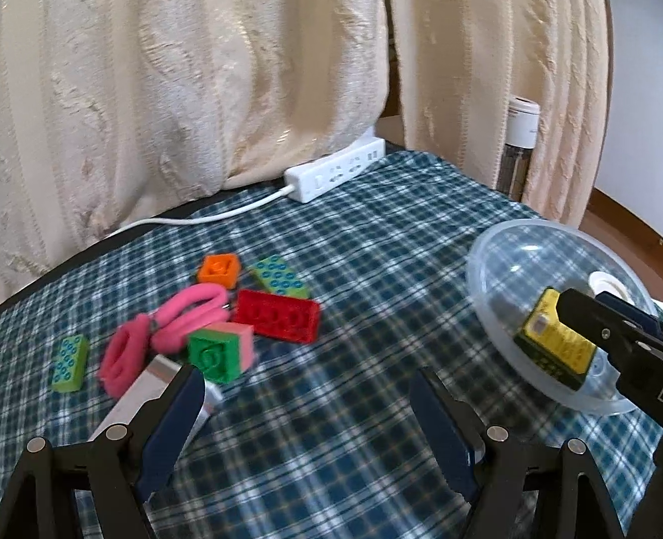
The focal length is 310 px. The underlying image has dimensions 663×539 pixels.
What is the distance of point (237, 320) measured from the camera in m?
0.235

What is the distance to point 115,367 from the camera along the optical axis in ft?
0.661

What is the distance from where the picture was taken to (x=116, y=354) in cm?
21.4

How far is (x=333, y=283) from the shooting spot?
0.938 ft

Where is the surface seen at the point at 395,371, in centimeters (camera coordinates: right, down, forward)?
(4.7, 7.2, 21.3)

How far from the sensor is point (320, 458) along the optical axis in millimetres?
167

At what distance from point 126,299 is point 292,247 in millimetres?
196

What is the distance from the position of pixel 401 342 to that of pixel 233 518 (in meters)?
0.174

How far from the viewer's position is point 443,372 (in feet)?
0.679

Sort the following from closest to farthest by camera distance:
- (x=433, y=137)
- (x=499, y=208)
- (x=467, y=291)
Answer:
(x=467, y=291) → (x=499, y=208) → (x=433, y=137)

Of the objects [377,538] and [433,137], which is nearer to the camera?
[377,538]

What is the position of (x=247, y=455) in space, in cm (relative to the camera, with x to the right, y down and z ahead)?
(-5.2, 11.9, 16.8)

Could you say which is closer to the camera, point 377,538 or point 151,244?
point 377,538

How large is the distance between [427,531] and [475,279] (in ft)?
0.606

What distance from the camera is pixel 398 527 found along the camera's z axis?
0.129 metres

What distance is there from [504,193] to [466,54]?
1.146ft

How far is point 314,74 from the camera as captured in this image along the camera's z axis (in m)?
0.359

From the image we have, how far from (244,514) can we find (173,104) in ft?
1.260

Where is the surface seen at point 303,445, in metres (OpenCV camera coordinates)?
(-0.016, 0.111, 0.174)

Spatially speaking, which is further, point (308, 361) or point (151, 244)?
point (151, 244)

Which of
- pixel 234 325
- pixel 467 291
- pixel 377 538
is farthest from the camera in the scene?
pixel 467 291

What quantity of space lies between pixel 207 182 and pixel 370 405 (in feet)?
1.147

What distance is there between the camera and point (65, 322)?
0.862 feet
